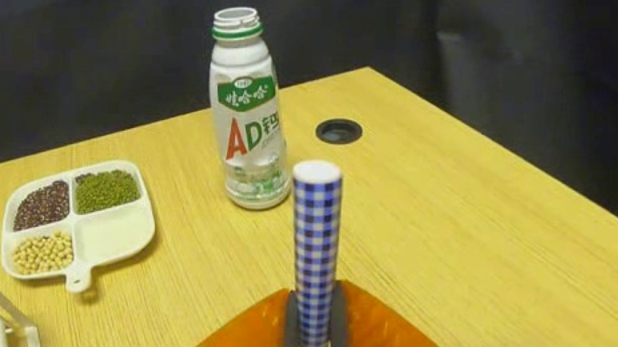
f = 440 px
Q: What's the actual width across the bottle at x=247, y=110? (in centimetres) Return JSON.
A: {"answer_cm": 5}
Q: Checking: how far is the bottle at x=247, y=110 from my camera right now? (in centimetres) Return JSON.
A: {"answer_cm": 34}
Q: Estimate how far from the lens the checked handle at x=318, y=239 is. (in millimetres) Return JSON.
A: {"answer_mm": 104}
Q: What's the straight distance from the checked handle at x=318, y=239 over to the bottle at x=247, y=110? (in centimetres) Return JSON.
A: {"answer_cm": 25}
